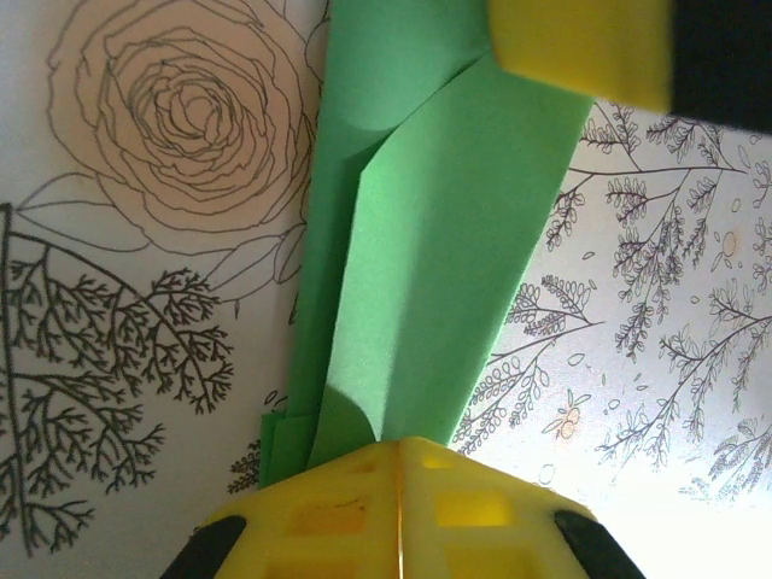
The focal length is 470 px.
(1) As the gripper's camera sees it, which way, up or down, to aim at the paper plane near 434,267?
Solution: up
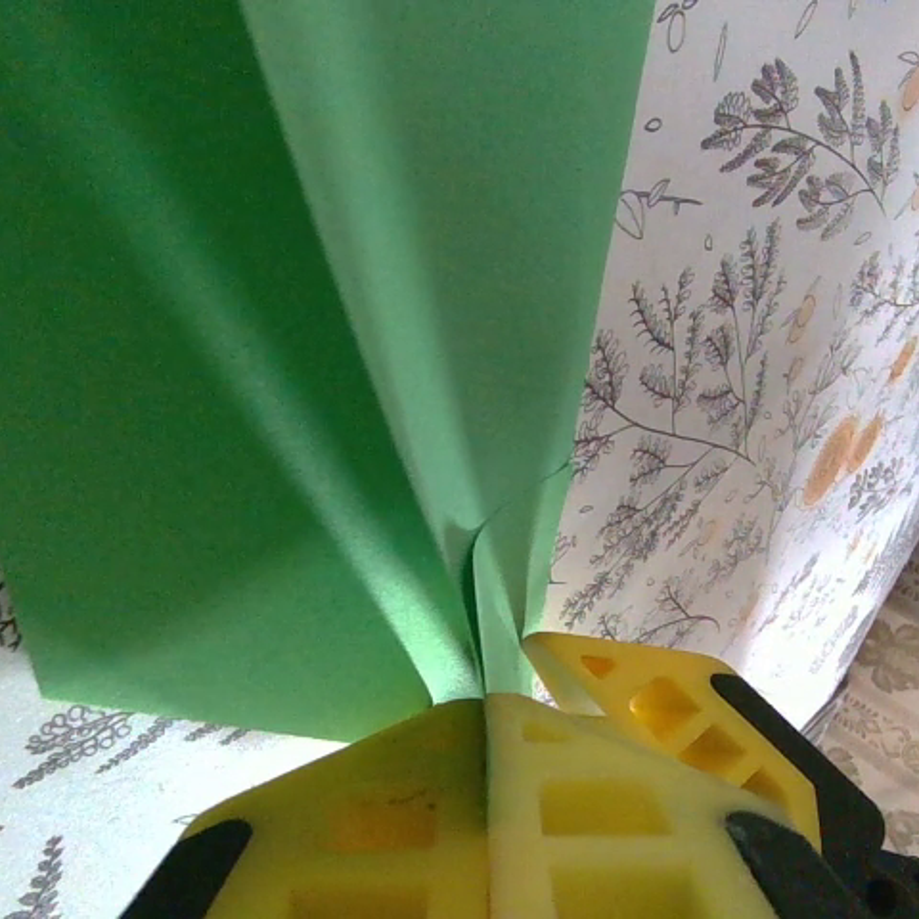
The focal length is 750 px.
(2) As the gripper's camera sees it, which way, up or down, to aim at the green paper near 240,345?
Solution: up
